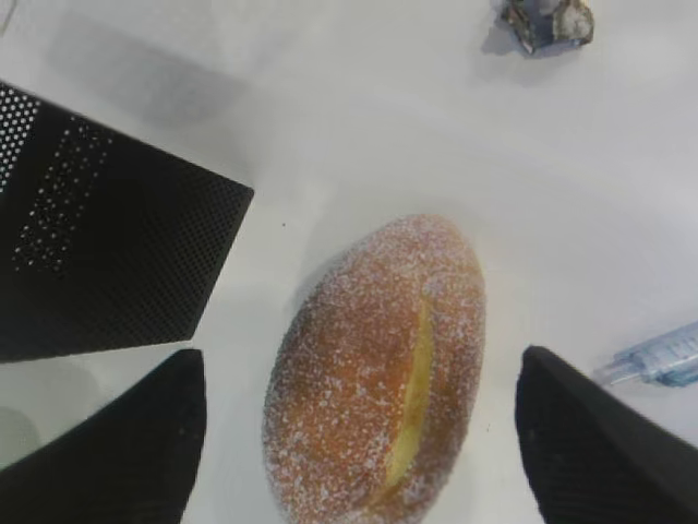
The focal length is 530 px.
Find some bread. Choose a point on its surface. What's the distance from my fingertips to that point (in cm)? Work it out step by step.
Where the fingertips would meet: pixel (360, 385), depth ≈ 12.0 cm
Bread: pixel (375, 370), depth ≈ 14.7 cm
Forward = object depth - fingertip depth = 14.7 - 12.0 = 2.7 cm
Right of the fingertips ≈ 0.5 cm
Down from the fingertips ≈ 0.3 cm
Straight-line distance = √(forward² + right² + down²) = √(2.7² + 0.5² + 0.3²) = 2.8 cm
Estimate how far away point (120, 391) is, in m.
0.240
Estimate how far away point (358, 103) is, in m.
0.222
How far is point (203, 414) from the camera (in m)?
0.119
